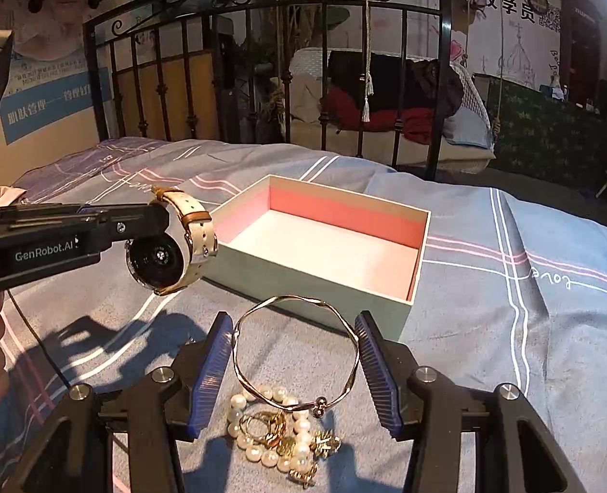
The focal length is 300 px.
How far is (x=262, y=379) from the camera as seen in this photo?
0.591 ft

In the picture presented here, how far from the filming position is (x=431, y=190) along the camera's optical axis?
435 millimetres

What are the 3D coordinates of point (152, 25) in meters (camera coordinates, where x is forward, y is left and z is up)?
(0.677, 0.488, 0.727)

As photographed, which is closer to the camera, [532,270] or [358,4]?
[532,270]

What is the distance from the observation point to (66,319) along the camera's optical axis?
0.637 feet

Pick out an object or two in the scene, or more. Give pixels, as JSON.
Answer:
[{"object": "thin bangle", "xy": [296, 354]}]

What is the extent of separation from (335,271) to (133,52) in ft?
3.390

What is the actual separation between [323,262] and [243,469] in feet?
0.676

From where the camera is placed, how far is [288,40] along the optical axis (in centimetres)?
161.3

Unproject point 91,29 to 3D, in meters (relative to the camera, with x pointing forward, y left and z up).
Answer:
(0.680, 0.803, 0.835)

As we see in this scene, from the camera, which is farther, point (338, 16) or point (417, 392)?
point (338, 16)

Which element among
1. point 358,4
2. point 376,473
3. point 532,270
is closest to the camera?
point 376,473

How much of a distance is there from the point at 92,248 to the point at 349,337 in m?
0.181

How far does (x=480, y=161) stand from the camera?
1.195m

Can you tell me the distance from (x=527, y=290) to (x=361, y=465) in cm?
24.2

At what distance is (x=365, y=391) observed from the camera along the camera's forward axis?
17.4 centimetres

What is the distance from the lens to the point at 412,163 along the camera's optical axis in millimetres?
1253

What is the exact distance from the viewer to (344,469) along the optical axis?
0.129 metres
